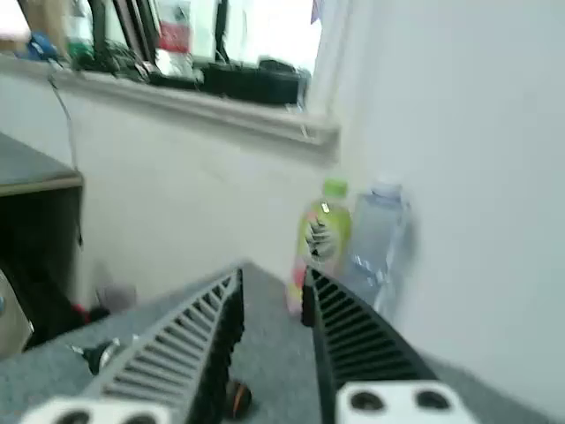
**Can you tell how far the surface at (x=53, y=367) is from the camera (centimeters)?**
42.3

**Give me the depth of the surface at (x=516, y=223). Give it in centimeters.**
42.7

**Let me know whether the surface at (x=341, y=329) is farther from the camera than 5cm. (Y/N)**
Y.

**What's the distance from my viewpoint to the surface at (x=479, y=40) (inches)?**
16.4

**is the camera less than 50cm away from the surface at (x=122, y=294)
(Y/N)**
N.

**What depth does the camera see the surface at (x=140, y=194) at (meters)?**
0.847

